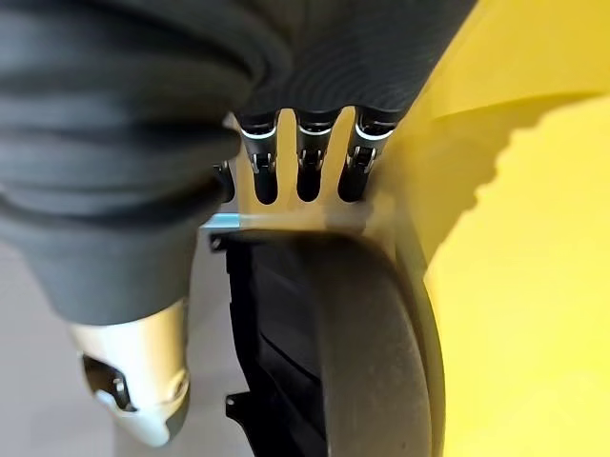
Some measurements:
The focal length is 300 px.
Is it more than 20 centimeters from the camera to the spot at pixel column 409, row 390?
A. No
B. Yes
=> A.
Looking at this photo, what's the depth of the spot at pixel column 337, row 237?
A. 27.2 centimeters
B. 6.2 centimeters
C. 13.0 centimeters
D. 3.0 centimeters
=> C.
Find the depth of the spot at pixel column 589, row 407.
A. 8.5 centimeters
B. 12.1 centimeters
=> A.
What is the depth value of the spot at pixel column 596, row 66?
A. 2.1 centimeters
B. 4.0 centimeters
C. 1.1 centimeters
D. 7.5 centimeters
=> D.
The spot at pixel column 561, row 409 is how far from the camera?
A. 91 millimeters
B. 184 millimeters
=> A.
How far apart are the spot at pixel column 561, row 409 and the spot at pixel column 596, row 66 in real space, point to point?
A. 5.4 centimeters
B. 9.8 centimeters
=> B.
